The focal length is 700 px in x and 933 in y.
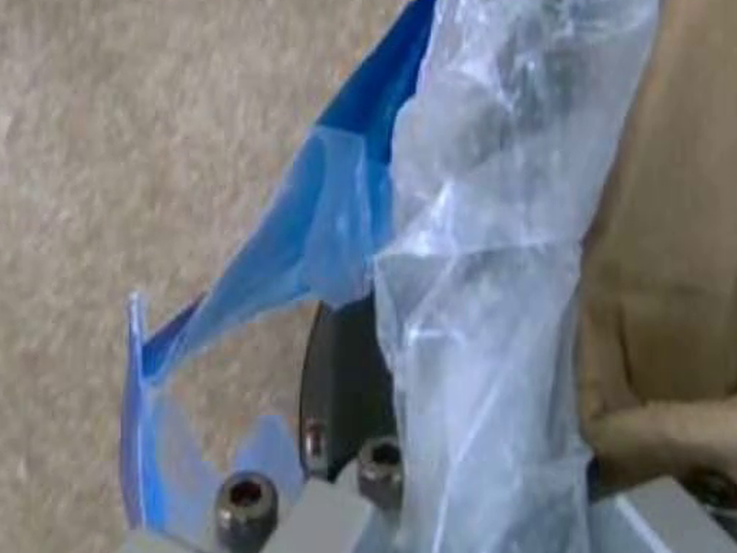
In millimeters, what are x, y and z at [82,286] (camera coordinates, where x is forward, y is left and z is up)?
(387, 159, -4)

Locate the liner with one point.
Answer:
(492, 346)

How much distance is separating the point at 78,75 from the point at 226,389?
6.81 inches

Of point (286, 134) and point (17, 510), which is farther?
point (286, 134)

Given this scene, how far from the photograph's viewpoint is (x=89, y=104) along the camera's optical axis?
1.364 ft

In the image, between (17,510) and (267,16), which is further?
(267,16)

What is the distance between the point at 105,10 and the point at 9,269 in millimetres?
134

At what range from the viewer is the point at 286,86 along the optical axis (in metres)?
0.428

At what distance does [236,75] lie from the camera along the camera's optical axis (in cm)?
42.7

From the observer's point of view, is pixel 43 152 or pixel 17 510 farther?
pixel 43 152

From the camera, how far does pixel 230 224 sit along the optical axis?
404 millimetres

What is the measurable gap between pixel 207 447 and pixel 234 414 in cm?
1.9

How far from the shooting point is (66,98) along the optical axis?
16.36 inches

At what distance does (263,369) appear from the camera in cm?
38.2

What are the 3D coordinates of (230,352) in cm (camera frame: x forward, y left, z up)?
(38.2, 7.5, -3.1)

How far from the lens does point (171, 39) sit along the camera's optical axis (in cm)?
43.0

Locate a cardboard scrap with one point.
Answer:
(736,204)

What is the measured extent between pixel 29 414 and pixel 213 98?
16.9 cm

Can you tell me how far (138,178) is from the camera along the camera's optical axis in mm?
406
